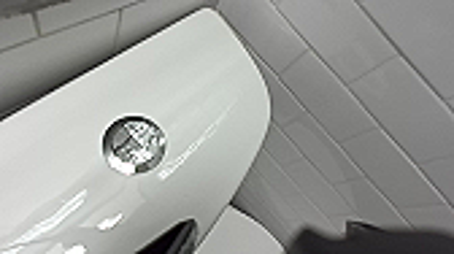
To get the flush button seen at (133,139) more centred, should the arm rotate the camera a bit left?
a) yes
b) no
a
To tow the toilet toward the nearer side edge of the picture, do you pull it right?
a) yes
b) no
b
